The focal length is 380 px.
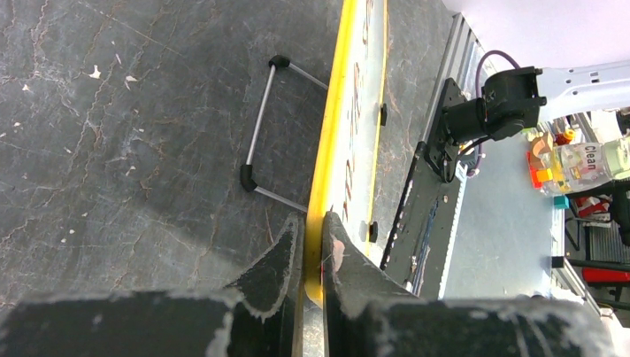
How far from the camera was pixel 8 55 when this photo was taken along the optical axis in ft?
0.825

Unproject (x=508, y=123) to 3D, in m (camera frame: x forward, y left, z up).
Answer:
(0.533, -0.272, 0.078)

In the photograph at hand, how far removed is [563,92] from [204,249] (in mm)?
489

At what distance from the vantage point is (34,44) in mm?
263

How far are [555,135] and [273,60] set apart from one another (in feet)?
2.799

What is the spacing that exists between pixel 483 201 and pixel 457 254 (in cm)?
14.9

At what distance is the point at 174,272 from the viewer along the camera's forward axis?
29.7cm

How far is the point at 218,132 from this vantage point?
34.7 cm

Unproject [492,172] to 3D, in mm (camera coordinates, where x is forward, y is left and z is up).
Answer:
(735, -343, 12)

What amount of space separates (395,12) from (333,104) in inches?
20.69

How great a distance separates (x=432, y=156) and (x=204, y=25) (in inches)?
14.73

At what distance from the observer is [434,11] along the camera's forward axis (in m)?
0.705

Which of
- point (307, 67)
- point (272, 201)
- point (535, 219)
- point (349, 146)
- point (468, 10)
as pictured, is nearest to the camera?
point (349, 146)

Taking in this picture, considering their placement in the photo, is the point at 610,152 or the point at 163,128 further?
the point at 610,152

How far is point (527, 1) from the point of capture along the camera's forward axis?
0.726m

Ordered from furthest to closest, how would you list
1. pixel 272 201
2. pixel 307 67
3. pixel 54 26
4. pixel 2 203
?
pixel 307 67 → pixel 272 201 → pixel 54 26 → pixel 2 203

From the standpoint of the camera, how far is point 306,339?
0.048 metres

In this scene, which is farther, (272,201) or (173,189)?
(272,201)

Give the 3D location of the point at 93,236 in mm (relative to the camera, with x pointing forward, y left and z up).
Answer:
(265, 154, -40)

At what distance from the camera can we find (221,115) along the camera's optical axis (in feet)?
1.156

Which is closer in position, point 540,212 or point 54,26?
point 54,26

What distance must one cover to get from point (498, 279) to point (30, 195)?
0.676 meters

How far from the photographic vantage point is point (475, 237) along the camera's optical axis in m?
0.633
